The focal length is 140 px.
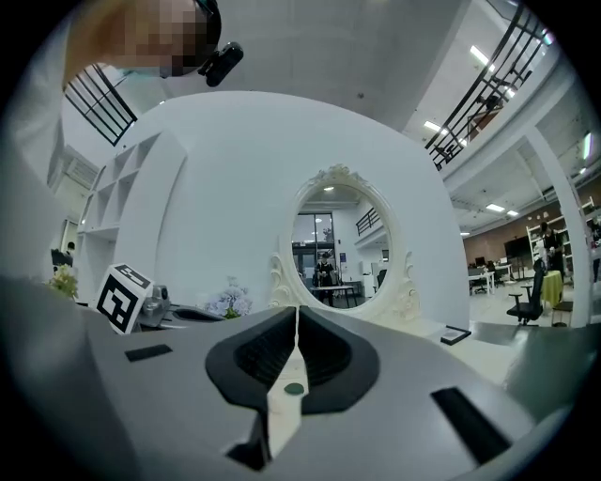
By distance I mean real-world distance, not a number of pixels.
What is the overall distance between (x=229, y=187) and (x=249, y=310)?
1.958 feet

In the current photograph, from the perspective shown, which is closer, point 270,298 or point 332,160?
point 270,298

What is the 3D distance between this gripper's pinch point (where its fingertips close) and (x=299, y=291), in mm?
428

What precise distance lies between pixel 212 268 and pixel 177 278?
0.704 feet

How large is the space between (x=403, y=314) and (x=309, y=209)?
2.052ft

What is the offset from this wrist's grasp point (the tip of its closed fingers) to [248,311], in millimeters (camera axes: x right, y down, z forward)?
(-146, 153, 256)

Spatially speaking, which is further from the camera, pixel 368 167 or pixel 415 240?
pixel 368 167

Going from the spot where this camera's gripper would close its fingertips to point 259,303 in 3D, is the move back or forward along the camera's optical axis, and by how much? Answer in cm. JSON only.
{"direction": "forward", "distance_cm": 41.0}

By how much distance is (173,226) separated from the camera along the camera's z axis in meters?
0.60

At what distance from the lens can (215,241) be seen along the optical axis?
0.58 metres

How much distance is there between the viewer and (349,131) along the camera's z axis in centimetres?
83.4

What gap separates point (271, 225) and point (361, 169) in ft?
1.90

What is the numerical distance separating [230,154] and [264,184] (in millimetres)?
346

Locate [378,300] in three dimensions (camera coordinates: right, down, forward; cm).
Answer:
(31.4, 25.3, 51.7)

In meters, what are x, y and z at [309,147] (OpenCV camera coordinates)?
(0.041, -0.534, 0.753)

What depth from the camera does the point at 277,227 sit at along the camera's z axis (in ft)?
2.00

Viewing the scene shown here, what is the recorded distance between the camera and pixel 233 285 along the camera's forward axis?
1.457 ft

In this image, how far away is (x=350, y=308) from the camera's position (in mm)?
527

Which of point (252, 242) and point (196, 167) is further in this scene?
point (196, 167)

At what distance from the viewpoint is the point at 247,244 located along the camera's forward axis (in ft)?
1.92

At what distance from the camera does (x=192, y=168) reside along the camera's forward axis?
0.71 meters

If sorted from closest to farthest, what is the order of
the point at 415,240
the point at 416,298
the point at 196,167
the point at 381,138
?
the point at 416,298 < the point at 415,240 < the point at 196,167 < the point at 381,138

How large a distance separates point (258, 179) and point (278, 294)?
552 millimetres

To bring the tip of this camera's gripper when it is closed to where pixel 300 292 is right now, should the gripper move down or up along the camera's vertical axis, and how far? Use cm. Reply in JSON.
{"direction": "down", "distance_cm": 14.8}

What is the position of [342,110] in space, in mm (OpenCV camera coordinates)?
(337, -1084, 936)

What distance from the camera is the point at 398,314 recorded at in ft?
1.61

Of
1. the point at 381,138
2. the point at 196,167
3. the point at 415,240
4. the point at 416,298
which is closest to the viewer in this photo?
the point at 416,298
